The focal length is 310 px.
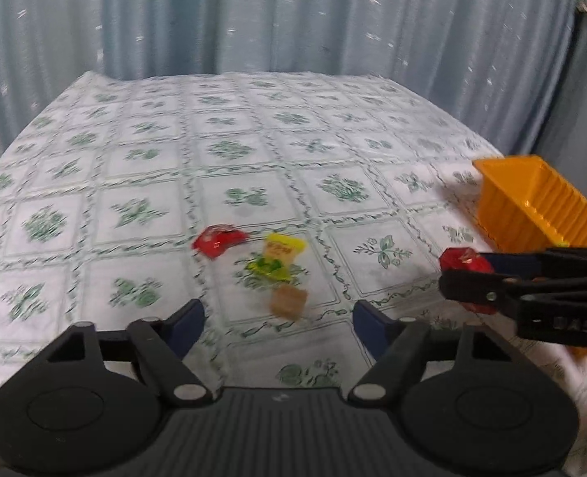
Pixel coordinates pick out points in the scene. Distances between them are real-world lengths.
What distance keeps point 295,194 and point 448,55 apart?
868 mm

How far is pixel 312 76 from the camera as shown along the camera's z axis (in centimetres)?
61.0

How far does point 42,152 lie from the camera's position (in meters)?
0.291

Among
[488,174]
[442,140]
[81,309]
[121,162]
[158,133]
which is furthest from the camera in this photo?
[442,140]

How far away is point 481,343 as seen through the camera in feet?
0.262

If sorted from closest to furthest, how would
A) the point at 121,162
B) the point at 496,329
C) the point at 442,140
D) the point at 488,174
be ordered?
1. the point at 496,329
2. the point at 488,174
3. the point at 121,162
4. the point at 442,140

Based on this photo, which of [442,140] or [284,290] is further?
[442,140]

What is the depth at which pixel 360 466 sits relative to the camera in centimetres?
4.1

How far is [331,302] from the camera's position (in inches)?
8.37

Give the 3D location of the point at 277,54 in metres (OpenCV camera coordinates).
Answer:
(-0.034, -0.418, 0.608)

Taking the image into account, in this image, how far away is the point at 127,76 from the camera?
54.1 cm

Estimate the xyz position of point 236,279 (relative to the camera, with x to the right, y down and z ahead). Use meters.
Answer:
(-0.040, 0.029, 0.215)

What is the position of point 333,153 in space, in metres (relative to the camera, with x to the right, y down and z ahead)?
(0.048, -0.100, 0.355)

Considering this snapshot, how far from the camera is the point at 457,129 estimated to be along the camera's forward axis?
0.497 meters

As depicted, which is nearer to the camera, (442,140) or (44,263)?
(44,263)

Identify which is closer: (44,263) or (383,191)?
(44,263)

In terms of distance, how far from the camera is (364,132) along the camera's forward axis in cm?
41.7

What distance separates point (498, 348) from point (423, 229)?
0.734 feet

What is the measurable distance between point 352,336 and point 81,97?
1.876 feet

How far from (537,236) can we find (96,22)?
0.792m

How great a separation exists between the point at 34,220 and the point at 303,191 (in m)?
0.270

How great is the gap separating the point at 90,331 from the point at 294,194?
0.232 metres

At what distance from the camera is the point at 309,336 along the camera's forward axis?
0.191 metres
